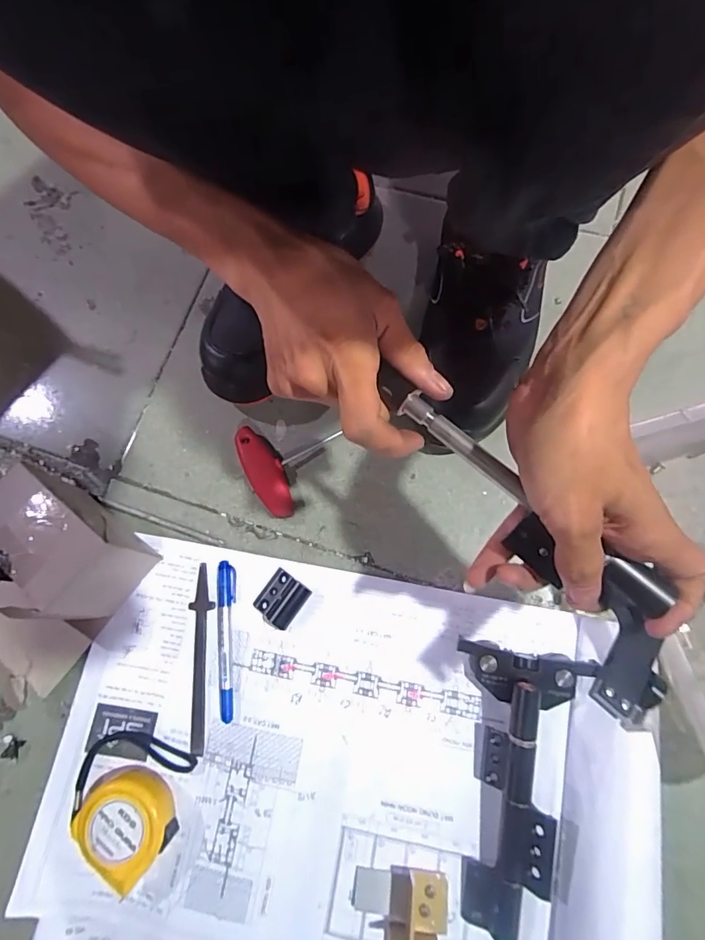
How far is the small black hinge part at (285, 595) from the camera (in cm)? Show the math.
Edge pixels: (296, 579), (265, 622)
Real span across the line of sight ≈ 4.6 cm
Span in the image = sqrt((296 - 265)^2 + (622 - 579)^2) = 53 px
Focal length ≈ 470 px
Distance = focal length * real span / span in the image = 470 * 4.6 / 53 = 40.8 cm
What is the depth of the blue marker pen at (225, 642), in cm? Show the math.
Edge pixels: (226, 560), (226, 724)
Real span across the line of sight ≈ 14.1 cm
Span in the image = 724 - 560 = 164 px
Distance = focal length * real span / span in the image = 470 * 14.1 / 164 = 40.4 cm
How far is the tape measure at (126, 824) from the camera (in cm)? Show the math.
Edge pixels: (152, 735), (109, 886)
Real span across the line of sight ≈ 12.3 cm
Span in the image = sqrt((152 - 109)^2 + (886 - 735)^2) = 157 px
Distance = focal length * real span / span in the image = 470 * 12.3 / 157 = 36.8 cm
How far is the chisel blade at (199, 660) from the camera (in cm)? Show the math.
Edge pixels: (202, 563), (200, 757)
Real span across the line of sight ≈ 17.0 cm
Span in the image = sqrt((202 - 200)^2 + (757 - 563)^2) = 194 px
Distance = focal length * real span / span in the image = 470 * 17.0 / 194 = 41.2 cm
